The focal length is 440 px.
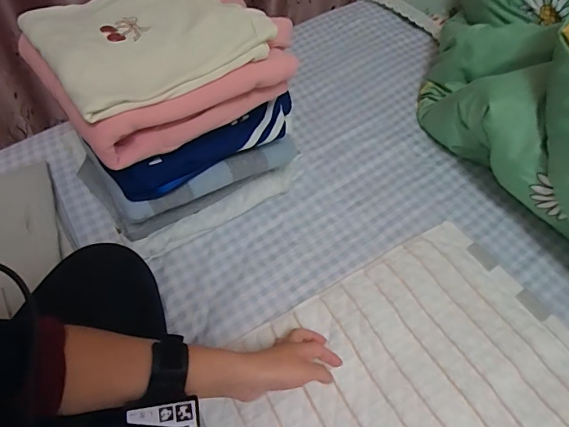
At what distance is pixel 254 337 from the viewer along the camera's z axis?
57.7 cm

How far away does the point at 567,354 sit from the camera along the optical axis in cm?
59.7

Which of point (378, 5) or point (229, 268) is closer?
point (229, 268)

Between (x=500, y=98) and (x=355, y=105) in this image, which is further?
(x=355, y=105)

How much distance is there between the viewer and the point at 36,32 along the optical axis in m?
0.477

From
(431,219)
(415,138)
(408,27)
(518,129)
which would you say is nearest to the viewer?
(518,129)

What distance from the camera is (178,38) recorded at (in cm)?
48.2

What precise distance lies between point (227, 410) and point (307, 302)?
173 mm

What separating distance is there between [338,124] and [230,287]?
36.7 centimetres

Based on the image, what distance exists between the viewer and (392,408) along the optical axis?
0.544 m

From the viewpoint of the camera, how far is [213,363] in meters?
0.440

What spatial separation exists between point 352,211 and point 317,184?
7.1 centimetres

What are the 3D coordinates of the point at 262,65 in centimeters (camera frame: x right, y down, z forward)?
(-2.6, -17.0, 49.4)

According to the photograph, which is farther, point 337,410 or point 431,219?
point 431,219

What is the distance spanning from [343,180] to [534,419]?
0.401 metres

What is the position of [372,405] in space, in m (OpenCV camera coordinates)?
(0.105, 0.231, 0.543)

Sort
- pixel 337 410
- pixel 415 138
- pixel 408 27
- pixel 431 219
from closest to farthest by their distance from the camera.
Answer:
1. pixel 337 410
2. pixel 431 219
3. pixel 415 138
4. pixel 408 27

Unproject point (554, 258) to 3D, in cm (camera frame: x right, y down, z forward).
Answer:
(40.0, 6.6, 67.9)

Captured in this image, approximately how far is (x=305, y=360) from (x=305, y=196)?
286 mm

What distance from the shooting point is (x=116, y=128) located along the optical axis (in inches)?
17.01

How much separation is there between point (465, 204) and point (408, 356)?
0.279 meters

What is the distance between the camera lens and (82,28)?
49.1cm

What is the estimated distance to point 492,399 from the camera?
554 mm
